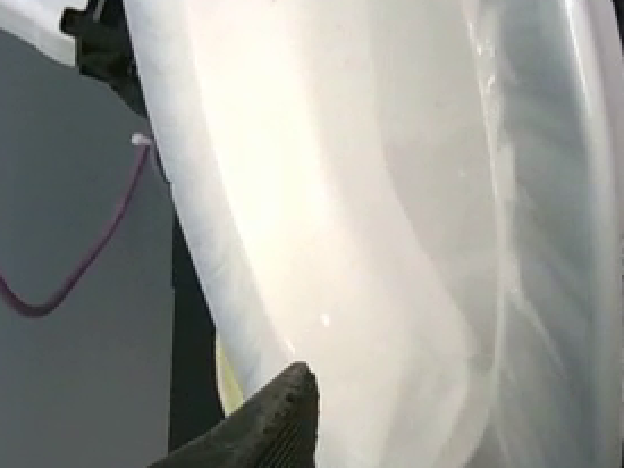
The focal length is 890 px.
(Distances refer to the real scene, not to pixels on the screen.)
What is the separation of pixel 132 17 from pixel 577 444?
171mm

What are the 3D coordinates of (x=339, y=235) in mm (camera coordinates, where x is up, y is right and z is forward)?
(0, 7, 208)

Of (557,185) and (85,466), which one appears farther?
(85,466)

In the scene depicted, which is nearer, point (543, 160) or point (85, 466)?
point (543, 160)

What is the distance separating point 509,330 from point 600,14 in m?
0.04

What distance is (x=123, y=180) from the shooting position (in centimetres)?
66.6

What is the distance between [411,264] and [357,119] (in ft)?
0.12

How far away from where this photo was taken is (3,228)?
0.74 meters

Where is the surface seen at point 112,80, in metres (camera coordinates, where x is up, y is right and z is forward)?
(0.082, -0.105, 0.501)

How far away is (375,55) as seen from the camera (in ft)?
0.63

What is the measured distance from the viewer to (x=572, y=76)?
0.271ft

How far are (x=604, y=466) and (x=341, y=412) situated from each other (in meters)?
0.10

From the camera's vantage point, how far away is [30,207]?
72.4 centimetres

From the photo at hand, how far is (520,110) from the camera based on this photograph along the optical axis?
9.1cm

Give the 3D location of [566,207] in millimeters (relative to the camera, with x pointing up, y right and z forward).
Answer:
(3, 26, 88)

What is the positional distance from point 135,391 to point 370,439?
0.44 metres

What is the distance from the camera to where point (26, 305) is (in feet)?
2.22

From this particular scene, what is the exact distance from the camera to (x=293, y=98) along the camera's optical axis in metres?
0.22

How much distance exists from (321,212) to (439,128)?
0.148 ft

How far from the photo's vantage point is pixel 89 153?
0.70 meters
